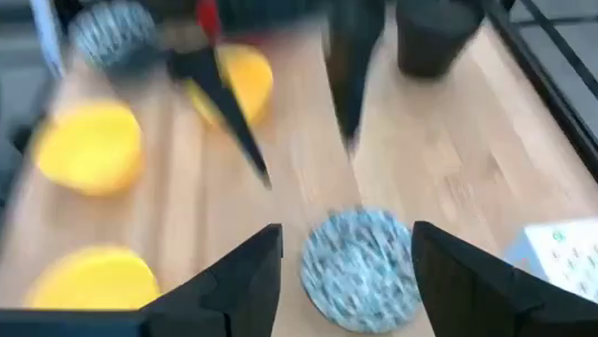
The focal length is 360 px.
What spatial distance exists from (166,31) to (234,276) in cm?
64.8

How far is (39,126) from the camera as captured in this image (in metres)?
0.508

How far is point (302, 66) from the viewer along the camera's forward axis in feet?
1.878

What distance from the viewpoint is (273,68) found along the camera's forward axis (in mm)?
571

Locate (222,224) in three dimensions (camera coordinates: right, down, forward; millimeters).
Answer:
(-88, 65, 420)

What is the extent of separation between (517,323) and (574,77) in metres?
2.187

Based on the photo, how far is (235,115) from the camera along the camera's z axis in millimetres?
207

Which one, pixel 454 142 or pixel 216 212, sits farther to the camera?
pixel 454 142

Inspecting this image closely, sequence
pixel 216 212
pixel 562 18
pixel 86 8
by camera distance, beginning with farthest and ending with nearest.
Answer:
pixel 562 18 > pixel 86 8 > pixel 216 212

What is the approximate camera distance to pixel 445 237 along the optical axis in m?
0.093

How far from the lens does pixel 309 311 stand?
363 mm

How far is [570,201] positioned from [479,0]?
11.69 inches

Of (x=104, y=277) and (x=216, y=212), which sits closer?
(x=104, y=277)

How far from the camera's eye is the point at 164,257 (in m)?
0.399

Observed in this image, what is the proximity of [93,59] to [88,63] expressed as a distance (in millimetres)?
47

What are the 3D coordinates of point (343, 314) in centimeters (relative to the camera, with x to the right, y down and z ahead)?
(4.1, 13.7, 33.5)

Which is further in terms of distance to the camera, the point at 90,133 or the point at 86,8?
the point at 86,8

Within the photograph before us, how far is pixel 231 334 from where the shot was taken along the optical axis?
0.060 meters

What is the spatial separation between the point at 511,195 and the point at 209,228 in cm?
36.4

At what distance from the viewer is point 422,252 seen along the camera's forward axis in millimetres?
96

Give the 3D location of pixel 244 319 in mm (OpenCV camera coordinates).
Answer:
(-10, 28, 67)

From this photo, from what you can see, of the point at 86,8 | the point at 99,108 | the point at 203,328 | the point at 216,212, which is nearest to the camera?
the point at 203,328

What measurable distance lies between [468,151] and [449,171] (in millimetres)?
45
